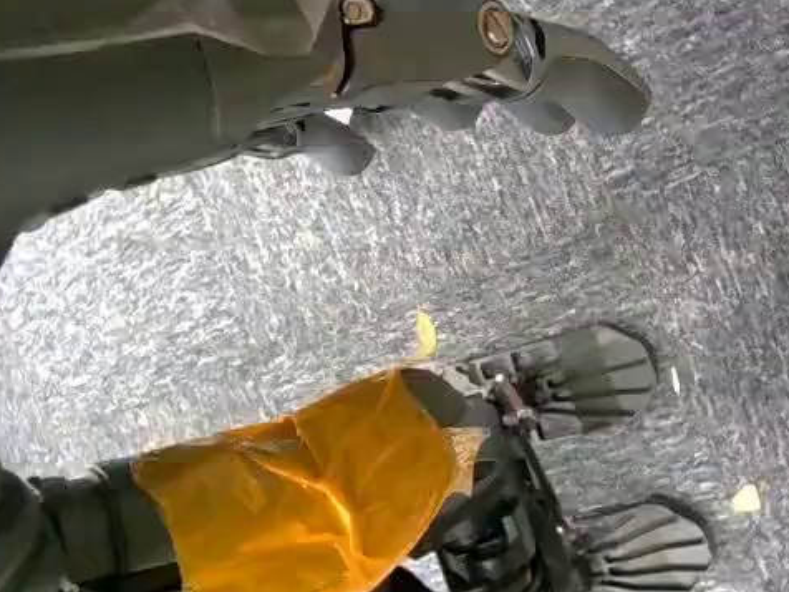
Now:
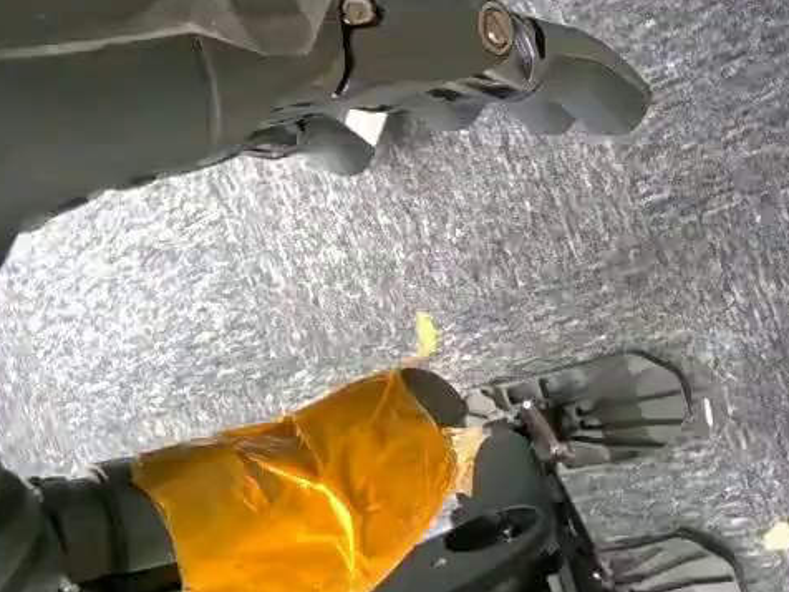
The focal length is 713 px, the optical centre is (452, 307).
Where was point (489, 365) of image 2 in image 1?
[463, 343]
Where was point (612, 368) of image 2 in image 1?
[581, 341]
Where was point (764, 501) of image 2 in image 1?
[732, 465]
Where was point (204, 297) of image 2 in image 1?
[183, 287]
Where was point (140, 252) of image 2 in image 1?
[118, 245]
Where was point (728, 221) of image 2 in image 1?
[689, 193]
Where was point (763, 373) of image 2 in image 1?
[726, 340]
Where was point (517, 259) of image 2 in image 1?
[488, 237]
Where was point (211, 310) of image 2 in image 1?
[190, 300]
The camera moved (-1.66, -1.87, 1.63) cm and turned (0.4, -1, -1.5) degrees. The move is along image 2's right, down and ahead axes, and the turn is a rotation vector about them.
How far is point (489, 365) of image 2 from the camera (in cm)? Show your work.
In image 1: (463, 343)
Lens distortion: small
Corrected for the turn = (463, 343) rotated by (-0.4, 1, 1.5) degrees = (474, 348)
Parallax in y = 348 − 365 = -17 px
Pixels from centre = 348 − 307 = 41 px
Depth = (focal length × move down − pixels from centre × move ahead) ÷ parallax = (713 × (-1.87) − 41 × 1.63) ÷ (-17) = (-1333.31 − 66.83) ÷ (-17) = -1400.14 ÷ (-17) = 82.4 cm
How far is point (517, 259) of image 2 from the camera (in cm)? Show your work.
In image 1: (488, 237)
Lens distortion: small
Corrected for the turn = (488, 237) rotated by (-0.4, 1, 1.5) degrees = (502, 243)
Parallax in y = 243 − 259 = -16 px
Pixels from centre = 243 − 307 = -64 px
Depth = (focal length × move down − pixels from centre × move ahead) ÷ parallax = (713 × (-1.87) − (-64) × 1.63) ÷ (-16) = (-1333.31 − (-104.32)) ÷ (-16) = -1228.99 ÷ (-16) = 76.8 cm
